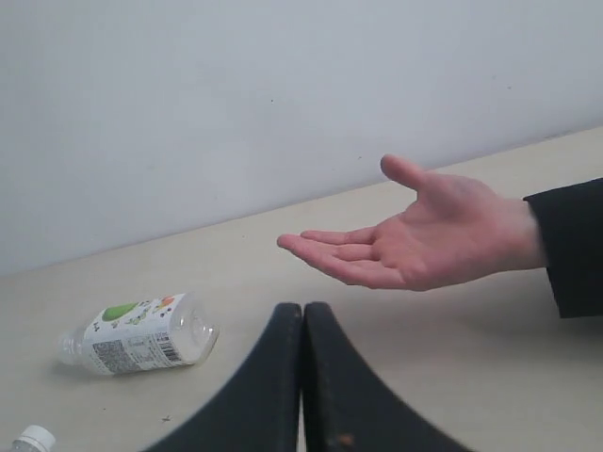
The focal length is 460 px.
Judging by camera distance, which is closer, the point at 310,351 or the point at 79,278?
the point at 310,351

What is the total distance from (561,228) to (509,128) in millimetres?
387

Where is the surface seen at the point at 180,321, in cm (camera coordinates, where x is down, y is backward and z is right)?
(11.4, -46.8, -12.0)

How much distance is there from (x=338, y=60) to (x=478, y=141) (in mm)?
223

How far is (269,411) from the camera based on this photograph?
0.231 feet

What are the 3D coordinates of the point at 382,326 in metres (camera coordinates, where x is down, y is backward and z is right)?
(0.110, -0.432, 0.076)

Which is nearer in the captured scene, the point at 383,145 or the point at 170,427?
the point at 170,427

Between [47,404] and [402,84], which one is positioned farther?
[402,84]

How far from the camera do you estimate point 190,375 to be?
475 mm

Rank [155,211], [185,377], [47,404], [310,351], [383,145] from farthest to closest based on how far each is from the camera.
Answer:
[155,211] → [383,145] → [47,404] → [185,377] → [310,351]

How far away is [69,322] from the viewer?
0.677 meters

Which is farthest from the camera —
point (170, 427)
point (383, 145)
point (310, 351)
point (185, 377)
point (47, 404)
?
point (383, 145)

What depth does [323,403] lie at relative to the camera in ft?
0.243

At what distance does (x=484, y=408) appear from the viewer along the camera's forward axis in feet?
1.069

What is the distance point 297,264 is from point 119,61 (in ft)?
1.277

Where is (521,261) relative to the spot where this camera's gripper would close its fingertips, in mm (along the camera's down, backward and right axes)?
(0, -177, 139)

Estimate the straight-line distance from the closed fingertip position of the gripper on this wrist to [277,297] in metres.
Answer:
0.423

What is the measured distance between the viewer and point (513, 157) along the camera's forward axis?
612mm

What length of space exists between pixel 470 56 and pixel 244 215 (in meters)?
0.416

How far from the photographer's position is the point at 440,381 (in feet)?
1.171

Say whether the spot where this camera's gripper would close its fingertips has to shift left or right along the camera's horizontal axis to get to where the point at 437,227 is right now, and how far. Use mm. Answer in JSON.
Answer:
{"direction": "right", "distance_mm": 94}

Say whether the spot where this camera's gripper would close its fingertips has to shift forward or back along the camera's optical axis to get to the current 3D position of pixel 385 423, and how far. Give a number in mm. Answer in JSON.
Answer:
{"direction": "back", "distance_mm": 53}

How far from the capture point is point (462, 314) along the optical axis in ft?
1.341

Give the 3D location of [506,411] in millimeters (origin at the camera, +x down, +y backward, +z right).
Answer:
(138, -318, 140)

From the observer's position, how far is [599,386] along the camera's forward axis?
1.015ft

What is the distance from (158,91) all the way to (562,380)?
0.606 metres

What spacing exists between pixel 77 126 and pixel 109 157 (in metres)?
0.066
